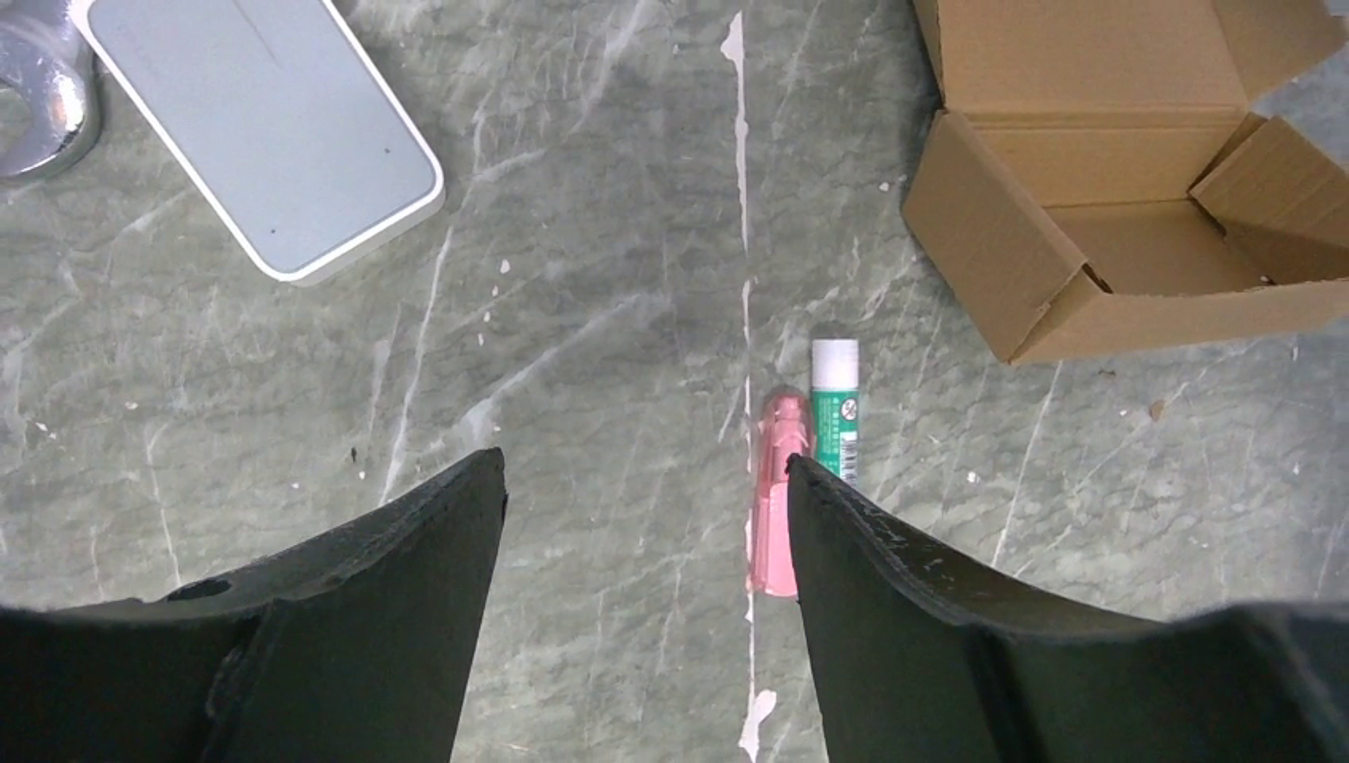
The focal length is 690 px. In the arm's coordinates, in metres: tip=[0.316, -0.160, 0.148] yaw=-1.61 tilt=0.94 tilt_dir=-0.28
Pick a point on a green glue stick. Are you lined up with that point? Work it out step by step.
Green glue stick: pixel (835, 353)
Spot straight below the gripper: (557, 433)
Error right in the image ≈ 0.114 m
Error up in the image ≈ 0.034 m
Image right, in the arm's axes = (cos(yaw), sin(yaw)) = (cos(-1.61), sin(-1.61)) = (-0.039, -0.999)
Image up, in the arm's axes = (-sin(yaw), cos(yaw)) = (0.999, -0.039)
Move = error right × image right + error up × image up = 0.114 × (-0.039, -0.999) + 0.034 × (0.999, -0.039) = (0.030, -0.115) m
Goal = tip + move = (0.316, -0.160) + (0.030, -0.115) = (0.346, -0.275) m
Length of the move = √(0.030² + (-0.115)²) = 0.119 m
Lined up (within 0.02 m)? 0.119 ≥ 0.02, so no
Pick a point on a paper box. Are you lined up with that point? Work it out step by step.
Paper box: pixel (1127, 213)
Spot straight below the gripper: (557, 433)
Error right in the image ≈ 0.285 m
Error up in the image ≈ 0.111 m
Image right, in the arm's axes = (cos(yaw), sin(yaw)) = (cos(-1.61), sin(-1.61)) = (-0.039, -0.999)
Image up, in the arm's axes = (-sin(yaw), cos(yaw)) = (0.999, -0.039)
Move = error right × image right + error up × image up = 0.285 × (-0.039, -0.999) + 0.111 × (0.999, -0.039) = (0.100, -0.289) m
Goal = tip + move = (0.316, -0.160) + (0.100, -0.289) = (0.416, -0.449) m
Length of the move = √(0.100² + (-0.289)²) = 0.306 m
Lined up (within 0.02 m)? 0.306 ≥ 0.02, so no
